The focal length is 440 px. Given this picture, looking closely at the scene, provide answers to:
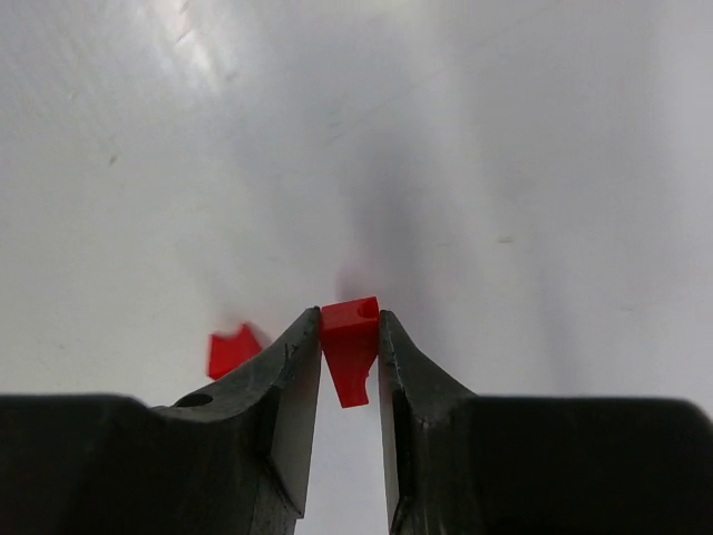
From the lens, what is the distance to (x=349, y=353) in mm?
146

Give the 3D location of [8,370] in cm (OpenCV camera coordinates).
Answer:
(-16.1, 4.7, 19.4)

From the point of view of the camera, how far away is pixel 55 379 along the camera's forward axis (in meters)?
0.197

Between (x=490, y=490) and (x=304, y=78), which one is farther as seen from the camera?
(x=304, y=78)

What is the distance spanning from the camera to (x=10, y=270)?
174mm

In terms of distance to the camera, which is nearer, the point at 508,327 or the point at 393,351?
the point at 393,351

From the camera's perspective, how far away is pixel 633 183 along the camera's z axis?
0.166 metres

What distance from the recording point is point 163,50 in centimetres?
14.2

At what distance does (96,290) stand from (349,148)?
0.119 m

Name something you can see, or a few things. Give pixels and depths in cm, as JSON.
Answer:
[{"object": "small red lego", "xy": [352, 344], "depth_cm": 14.4}]

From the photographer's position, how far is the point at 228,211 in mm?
166

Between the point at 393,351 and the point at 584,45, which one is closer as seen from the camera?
the point at 393,351

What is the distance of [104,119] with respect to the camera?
15.1cm

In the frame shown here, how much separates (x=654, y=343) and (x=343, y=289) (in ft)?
0.476

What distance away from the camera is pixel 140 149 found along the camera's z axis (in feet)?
0.510

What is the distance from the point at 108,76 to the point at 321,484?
209mm

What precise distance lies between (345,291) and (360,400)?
45mm

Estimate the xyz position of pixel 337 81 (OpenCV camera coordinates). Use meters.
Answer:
(-0.010, -0.062, 0.148)
